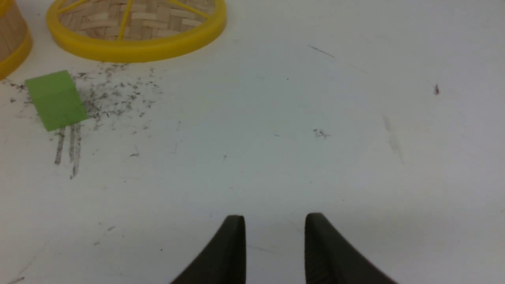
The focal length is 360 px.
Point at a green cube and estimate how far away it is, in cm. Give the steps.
Position in the image: (55, 98)
Opposite edges: (46, 75), (66, 125)
Size in pixels = √((66 - 46)² + (125 - 75)²) = 54 px
Real size ≈ 4.6 cm
Distance = focal length × real size / size in pixels = 360 × 4.6 / 54 = 30.7 cm
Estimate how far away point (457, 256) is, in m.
0.24
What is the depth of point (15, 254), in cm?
22.6
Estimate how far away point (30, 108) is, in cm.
33.2
